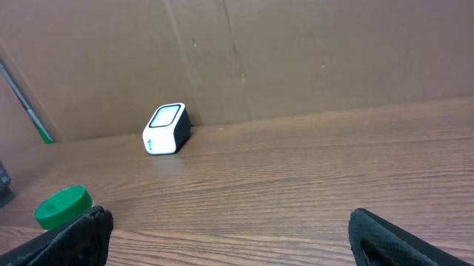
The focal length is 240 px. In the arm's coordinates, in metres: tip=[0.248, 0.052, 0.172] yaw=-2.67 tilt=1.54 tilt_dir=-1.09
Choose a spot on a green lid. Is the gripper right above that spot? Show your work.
Green lid: at (69, 202)
Spot straight below the gripper: below the image
Gap right in the image ≈ -0.261 m
Gap up in the image ≈ 0.182 m
Image right, in the arm's axes = (cos(yaw), sin(yaw)) = (cos(-2.67), sin(-2.67)) = (-0.891, -0.454)
Image up, in the arm's axes = (-sin(yaw), cos(yaw)) = (0.454, -0.891)
Move = gap right × image right + gap up × image up = -0.261 × (-0.891, -0.454) + 0.182 × (0.454, -0.891) = (0.315, -0.044) m
Target = tip + move = (0.248, 0.052) + (0.315, -0.044) = (0.563, 0.008) m
Length of the move = √(0.315² + (-0.044)²) = 0.318 m
Lined up (within 0.02 m)? 0.318 ≥ 0.02, so no
